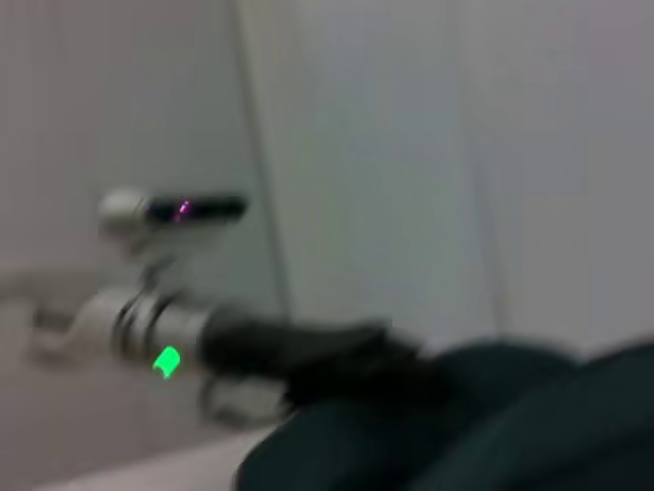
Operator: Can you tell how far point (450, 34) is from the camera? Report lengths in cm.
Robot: I'd say 64.6 centimetres.
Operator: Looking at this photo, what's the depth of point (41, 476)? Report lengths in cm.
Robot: It's roughly 136.4 centimetres from the lens.
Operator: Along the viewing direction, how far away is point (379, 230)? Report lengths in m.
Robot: Roughly 0.884 metres from the viewpoint.
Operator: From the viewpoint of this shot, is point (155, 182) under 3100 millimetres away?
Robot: Yes
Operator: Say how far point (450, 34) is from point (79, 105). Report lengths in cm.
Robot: Best guess: 85.2 centimetres.
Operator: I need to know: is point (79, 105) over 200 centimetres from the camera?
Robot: No
